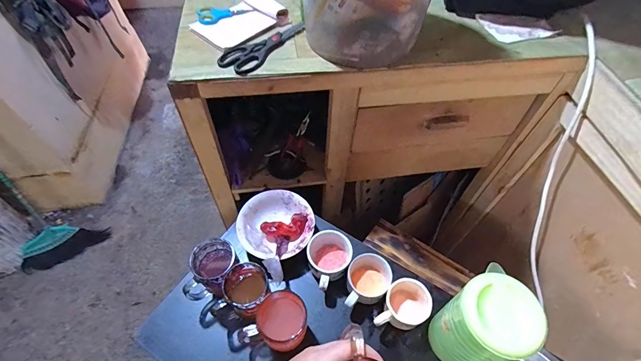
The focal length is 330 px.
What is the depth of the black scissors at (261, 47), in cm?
63.2
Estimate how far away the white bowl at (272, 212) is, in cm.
70.3
